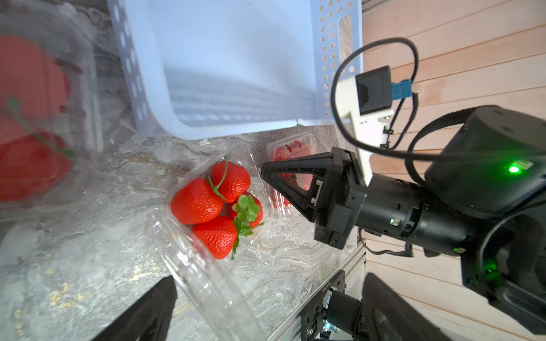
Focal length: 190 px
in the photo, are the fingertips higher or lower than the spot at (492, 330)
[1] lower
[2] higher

2

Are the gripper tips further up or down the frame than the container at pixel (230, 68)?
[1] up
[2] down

2

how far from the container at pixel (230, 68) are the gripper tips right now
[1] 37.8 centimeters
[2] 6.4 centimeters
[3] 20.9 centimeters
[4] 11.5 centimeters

3

